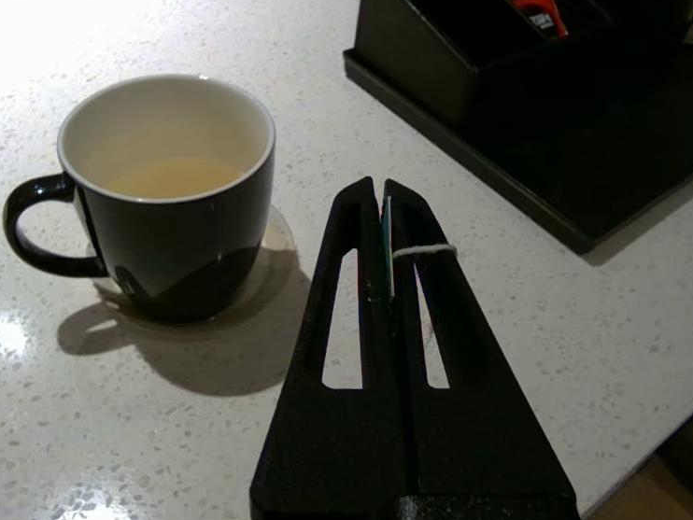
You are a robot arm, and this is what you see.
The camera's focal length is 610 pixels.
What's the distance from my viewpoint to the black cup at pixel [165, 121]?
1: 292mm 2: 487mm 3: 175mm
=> 1
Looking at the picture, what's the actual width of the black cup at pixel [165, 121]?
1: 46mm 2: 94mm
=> 2
